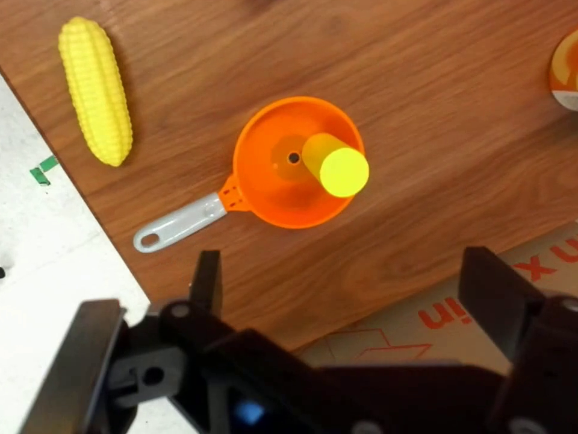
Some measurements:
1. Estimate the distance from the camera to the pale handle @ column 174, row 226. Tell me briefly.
Close to 29.6 cm.
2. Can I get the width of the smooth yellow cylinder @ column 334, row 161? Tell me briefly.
Roughly 2.7 cm.
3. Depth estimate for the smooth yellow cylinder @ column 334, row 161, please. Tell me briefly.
It's 25.6 cm away.
